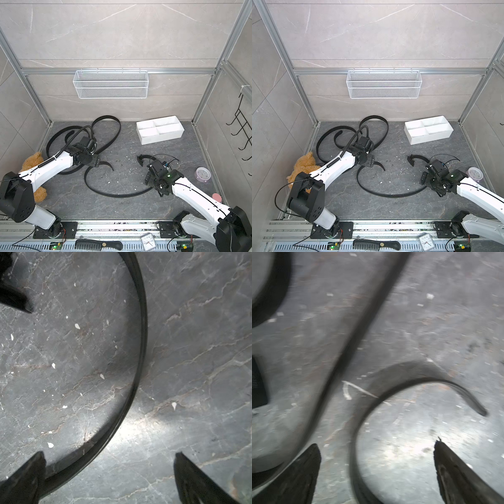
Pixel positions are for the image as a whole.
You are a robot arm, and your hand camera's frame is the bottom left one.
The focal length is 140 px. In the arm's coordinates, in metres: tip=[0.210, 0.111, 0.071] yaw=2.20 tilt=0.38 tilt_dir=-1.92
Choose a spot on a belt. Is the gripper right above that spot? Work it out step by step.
Belt: pixel (143, 339)
Going straight down, the gripper lands at: (126, 418)
Error right in the picture ≈ 0.017 m
Error up in the picture ≈ 0.079 m
Picture right, in the arm's axes = (cos(yaw), sin(yaw)) = (cos(2.20), sin(2.20)) = (-0.589, 0.808)
Picture up, in the arm's axes = (-sin(yaw), cos(yaw)) = (-0.808, -0.589)
Move = error right * picture right + error up * picture up = 0.017 * (-0.589, 0.808) + 0.079 * (-0.808, -0.589) = (-0.074, -0.033) m
Target = tip + move = (0.210, 0.111) + (-0.074, -0.033) = (0.136, 0.078) m
Length of the move = sqrt((-0.074)^2 + (-0.033)^2) = 0.081 m
Lined up (within 0.02 m)? 0.081 >= 0.02, so no
